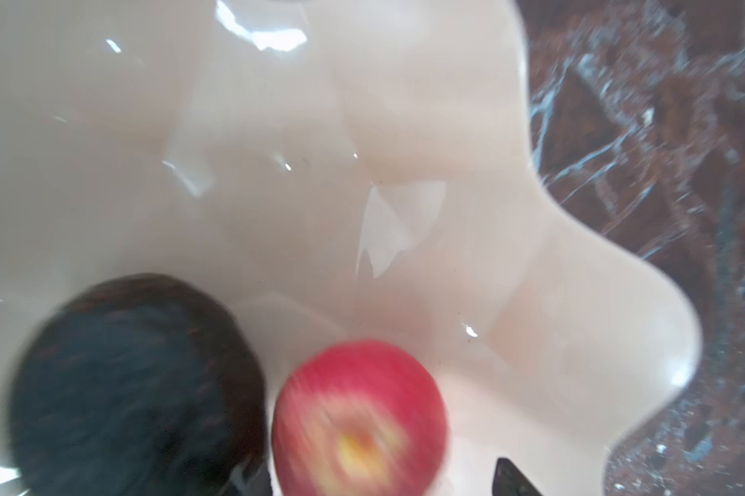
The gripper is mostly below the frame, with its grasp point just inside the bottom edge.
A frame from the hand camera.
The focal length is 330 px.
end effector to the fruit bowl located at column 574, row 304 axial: 2.6 cm
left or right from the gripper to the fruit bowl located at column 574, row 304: right
